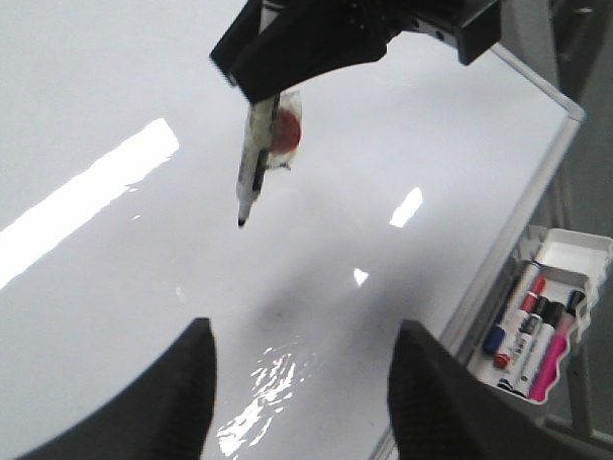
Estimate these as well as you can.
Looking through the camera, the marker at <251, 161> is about 26 centimetres away.
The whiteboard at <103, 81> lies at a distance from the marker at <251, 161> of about 21 centimetres.
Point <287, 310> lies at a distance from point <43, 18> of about 31 centimetres.
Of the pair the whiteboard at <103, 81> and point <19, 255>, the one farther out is the whiteboard at <103, 81>.
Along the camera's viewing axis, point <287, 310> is 39 centimetres out.
